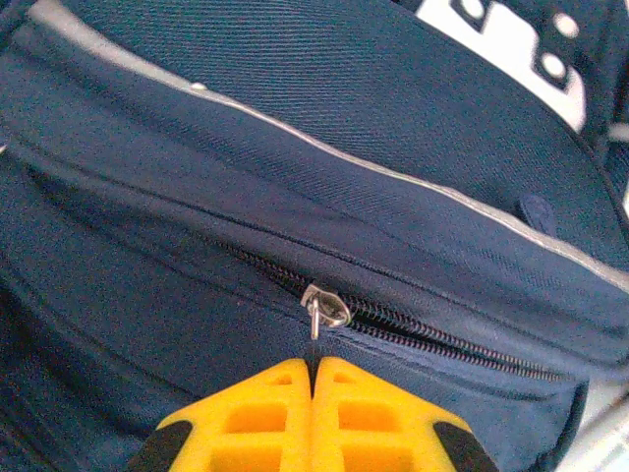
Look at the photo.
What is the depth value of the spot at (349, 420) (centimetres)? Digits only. 7.3
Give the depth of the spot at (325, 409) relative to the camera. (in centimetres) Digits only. 6.8
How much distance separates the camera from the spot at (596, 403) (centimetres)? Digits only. 32.4
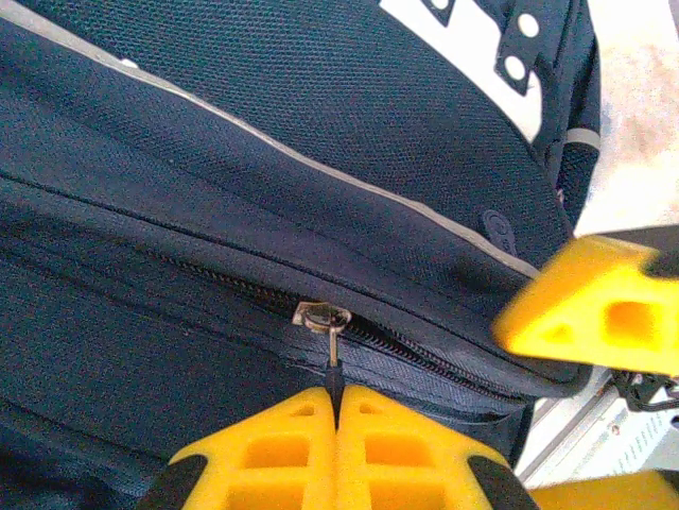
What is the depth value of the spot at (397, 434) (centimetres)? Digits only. 7.2
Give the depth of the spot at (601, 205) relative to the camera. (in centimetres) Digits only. 39.0
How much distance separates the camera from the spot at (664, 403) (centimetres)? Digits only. 39.5
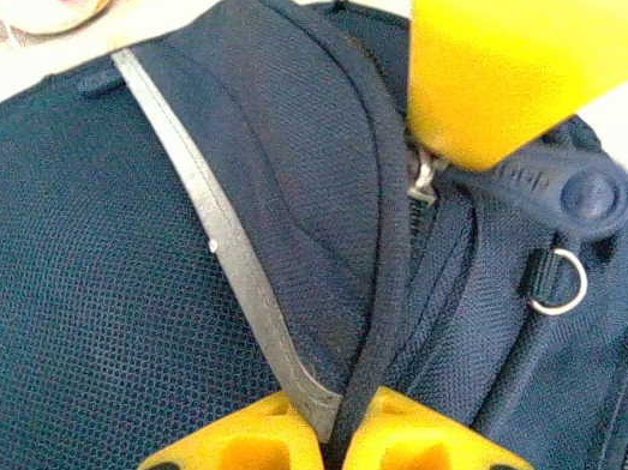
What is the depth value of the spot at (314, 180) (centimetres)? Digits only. 9.1
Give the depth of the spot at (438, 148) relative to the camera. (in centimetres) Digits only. 8.9
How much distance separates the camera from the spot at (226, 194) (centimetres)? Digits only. 10.5
